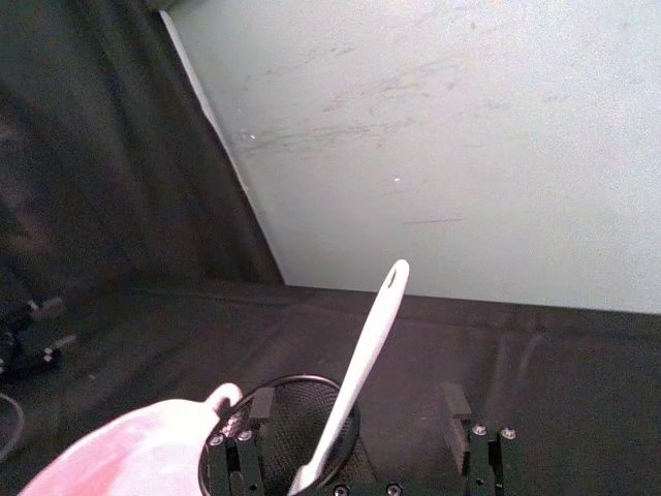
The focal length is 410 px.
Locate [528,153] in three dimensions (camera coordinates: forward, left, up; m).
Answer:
(0.621, -0.305, 0.147)

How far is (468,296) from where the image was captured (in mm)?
816

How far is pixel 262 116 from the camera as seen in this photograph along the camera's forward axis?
866 millimetres

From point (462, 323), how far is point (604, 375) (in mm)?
127

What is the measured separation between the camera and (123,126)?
34.21 inches

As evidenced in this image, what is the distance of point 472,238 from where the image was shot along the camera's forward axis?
0.746 metres

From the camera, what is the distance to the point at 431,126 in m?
0.681

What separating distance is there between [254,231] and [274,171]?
0.563 feet

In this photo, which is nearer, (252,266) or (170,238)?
(170,238)

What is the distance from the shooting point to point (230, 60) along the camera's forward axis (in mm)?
837

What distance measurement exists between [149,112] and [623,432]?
95.1 centimetres

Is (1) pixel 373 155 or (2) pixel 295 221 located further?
(2) pixel 295 221

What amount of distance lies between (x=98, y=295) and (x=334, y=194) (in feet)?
1.769

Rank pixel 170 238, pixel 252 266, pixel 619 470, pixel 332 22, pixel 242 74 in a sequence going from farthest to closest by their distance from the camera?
pixel 252 266
pixel 170 238
pixel 242 74
pixel 332 22
pixel 619 470

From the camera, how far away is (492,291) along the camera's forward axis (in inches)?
30.83

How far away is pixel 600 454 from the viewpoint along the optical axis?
257 millimetres

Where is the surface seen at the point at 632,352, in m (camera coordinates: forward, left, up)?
(0.309, -0.232, -0.080)

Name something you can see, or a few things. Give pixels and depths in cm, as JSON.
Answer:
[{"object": "black curtain", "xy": [93, 144], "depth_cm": 84.7}]
